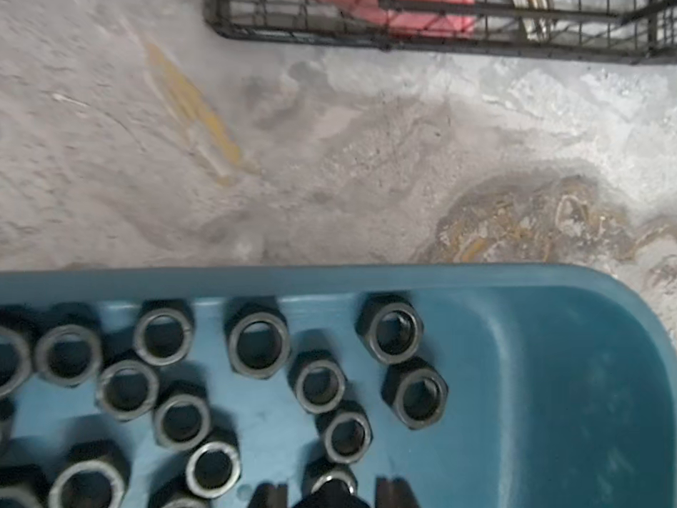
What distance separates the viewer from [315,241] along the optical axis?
171 mm

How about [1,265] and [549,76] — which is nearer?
[1,265]

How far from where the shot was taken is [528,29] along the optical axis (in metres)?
0.18

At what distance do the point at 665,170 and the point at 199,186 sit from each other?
19.9 cm

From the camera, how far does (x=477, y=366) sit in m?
0.19

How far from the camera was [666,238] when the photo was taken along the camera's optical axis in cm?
21.7

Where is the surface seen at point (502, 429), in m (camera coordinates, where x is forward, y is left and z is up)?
(0.193, -0.064, -0.064)

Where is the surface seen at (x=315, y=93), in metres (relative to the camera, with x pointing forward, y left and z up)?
(0.165, 0.008, 0.053)

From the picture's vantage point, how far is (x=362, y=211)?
0.574 ft

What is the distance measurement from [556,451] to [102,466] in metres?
0.15

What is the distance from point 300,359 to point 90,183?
87mm

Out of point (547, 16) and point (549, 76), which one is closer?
point (547, 16)

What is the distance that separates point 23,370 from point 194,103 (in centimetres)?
8.9

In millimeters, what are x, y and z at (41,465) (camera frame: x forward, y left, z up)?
(150, 91, -60)

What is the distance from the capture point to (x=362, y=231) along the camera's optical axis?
6.92 inches

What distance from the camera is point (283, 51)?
0.527 feet

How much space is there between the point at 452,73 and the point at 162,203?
0.11m

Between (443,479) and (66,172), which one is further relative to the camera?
(443,479)

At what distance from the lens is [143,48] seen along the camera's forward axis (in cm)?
14.9

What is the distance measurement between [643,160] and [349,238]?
0.14 meters

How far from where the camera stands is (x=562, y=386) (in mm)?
168
